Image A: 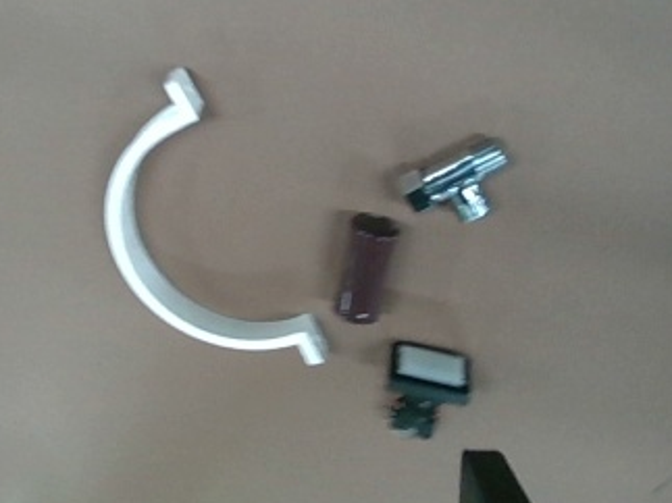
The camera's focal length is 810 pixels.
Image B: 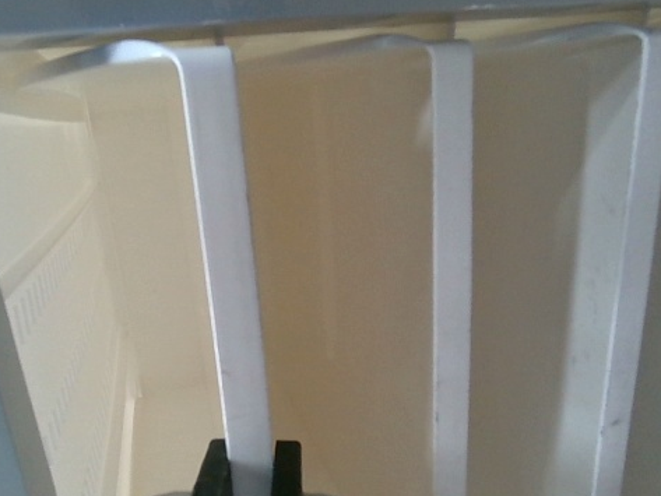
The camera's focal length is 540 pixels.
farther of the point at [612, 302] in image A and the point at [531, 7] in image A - The point at [612, 302] in image A.
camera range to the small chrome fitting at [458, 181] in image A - 46 cm.
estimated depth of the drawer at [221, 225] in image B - 12 cm.
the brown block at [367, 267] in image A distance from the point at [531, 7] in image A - 17 cm.
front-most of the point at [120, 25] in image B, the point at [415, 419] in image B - The point at [120, 25] in image B.
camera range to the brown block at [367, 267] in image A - 48 cm.
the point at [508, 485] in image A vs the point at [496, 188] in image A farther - The point at [496, 188] in image A.
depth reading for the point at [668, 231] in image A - 48 cm.
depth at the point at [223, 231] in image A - 50 cm.
